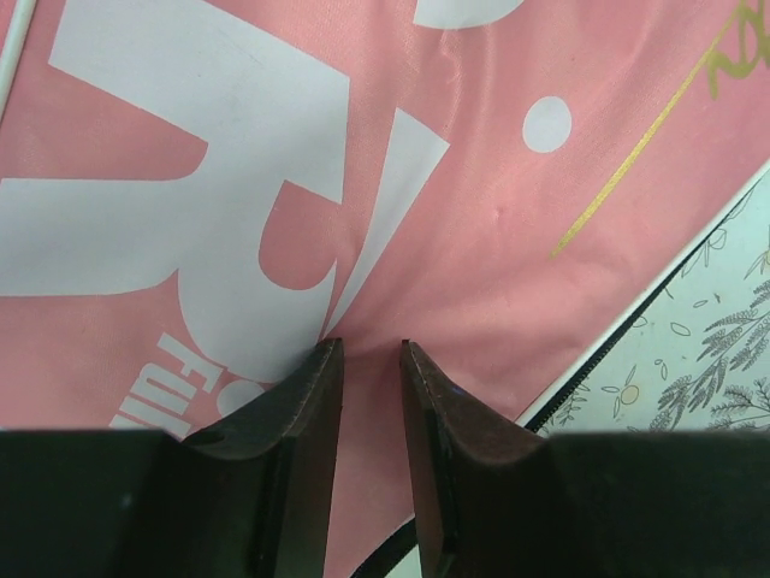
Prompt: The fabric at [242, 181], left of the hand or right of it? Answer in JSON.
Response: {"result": "left"}

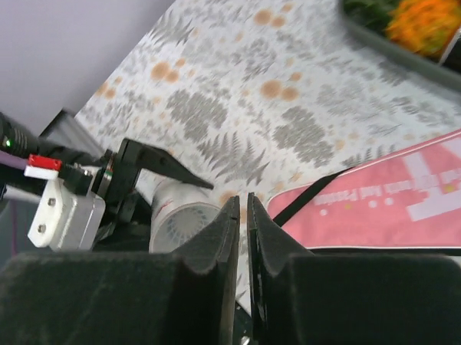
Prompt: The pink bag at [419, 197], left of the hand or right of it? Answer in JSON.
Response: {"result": "right"}

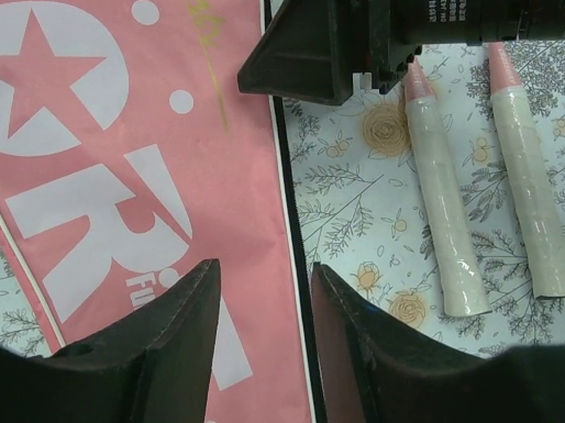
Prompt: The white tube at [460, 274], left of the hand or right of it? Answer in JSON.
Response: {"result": "right"}

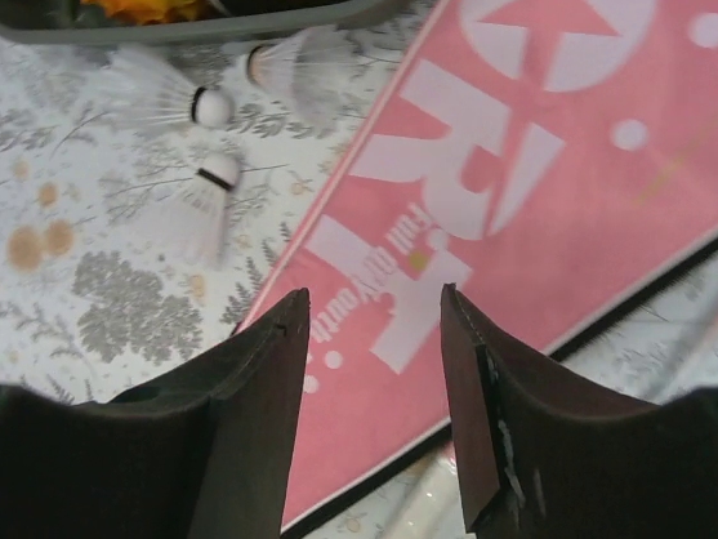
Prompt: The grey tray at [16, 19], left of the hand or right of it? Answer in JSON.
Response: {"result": "left"}

